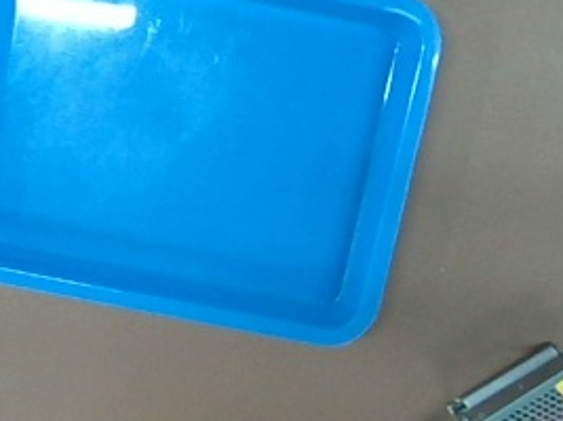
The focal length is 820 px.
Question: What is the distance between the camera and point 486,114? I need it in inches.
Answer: 25.1

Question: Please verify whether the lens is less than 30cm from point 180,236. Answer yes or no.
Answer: no

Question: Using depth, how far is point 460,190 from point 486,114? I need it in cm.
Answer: 6.0

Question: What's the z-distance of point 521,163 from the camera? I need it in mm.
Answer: 647

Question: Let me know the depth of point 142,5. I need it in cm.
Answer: 59.9

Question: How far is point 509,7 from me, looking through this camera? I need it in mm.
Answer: 626

